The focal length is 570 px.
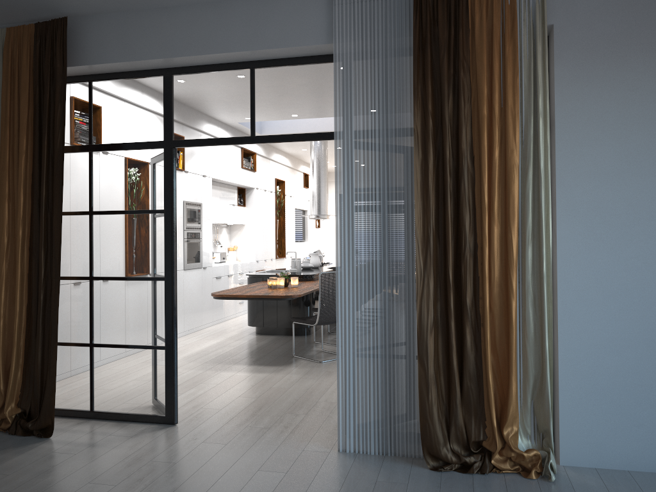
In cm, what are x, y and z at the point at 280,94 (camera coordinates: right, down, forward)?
(-34, -99, 412)

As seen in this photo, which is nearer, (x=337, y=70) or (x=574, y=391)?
(x=574, y=391)

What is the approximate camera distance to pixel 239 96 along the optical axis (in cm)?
419

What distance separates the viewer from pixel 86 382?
4463mm

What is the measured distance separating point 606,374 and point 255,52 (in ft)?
10.1

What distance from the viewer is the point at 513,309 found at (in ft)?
11.1

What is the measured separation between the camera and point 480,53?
138 inches

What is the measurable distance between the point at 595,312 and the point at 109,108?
376cm

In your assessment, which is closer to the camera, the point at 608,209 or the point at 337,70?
the point at 608,209

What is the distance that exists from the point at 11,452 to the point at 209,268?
5.38 metres

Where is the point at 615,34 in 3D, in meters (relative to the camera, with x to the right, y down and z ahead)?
(1.73, -1.18, 3.42)

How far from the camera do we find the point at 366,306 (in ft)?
12.1

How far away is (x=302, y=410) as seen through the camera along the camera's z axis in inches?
181

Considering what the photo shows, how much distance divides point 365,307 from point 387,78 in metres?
1.49

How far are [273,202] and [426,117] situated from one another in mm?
8925

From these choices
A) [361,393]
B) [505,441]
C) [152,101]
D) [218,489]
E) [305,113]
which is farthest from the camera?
[152,101]

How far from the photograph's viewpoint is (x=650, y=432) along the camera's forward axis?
335cm

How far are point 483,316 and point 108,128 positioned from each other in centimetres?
313

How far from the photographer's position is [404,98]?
3655 mm

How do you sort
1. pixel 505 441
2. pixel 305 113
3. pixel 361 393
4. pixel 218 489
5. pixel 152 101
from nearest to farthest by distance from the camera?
1. pixel 218 489
2. pixel 505 441
3. pixel 361 393
4. pixel 305 113
5. pixel 152 101

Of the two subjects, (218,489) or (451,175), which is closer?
(218,489)

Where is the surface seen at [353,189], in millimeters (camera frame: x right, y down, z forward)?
(166, -270, 3721)

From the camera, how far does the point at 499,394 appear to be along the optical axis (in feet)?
11.3
